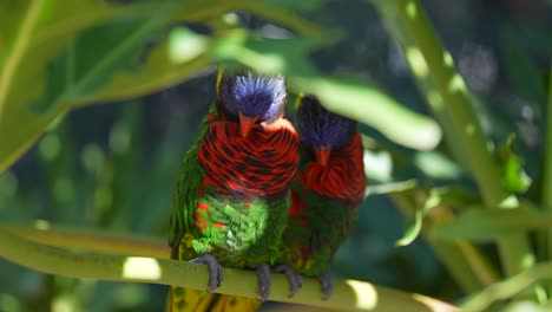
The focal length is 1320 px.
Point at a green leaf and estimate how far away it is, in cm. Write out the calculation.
Position in the image: (373, 110)
Edges: (291, 77), (440, 140)
Size in pixels = √((440 − 291)² + (140 − 77)²) = 162 px
True size ≈ 9.8 cm
Distance from the camera = focal length × true size ÷ size in pixels = 1320 × 9.8 ÷ 162 = 79.9 cm
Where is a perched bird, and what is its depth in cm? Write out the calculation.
Position in the image: (323, 190)
Edges: (323, 297), (330, 112)
Size in pixels = √((330 − 323)² + (297 − 112)²) = 185 px
True size ≈ 14.8 cm
Distance from the camera = focal length × true size ÷ size in pixels = 1320 × 14.8 ÷ 185 = 105.6 cm
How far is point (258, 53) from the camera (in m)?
0.807
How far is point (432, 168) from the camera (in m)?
1.299
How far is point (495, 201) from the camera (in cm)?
118.5
